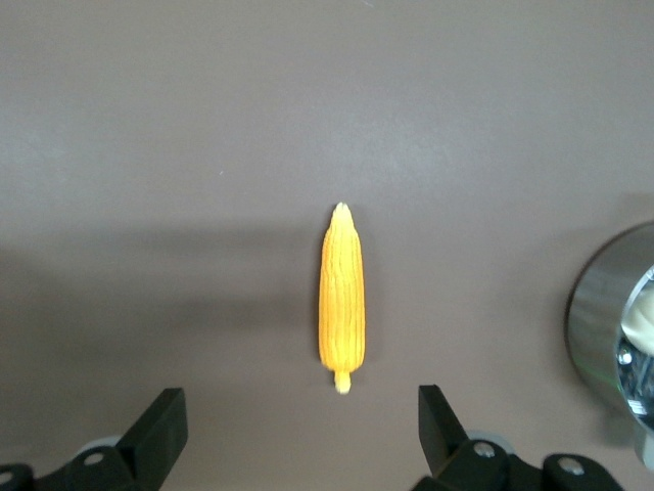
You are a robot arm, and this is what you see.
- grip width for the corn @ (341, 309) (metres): 0.05
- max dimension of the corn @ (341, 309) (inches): 8
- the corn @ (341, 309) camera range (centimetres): 41
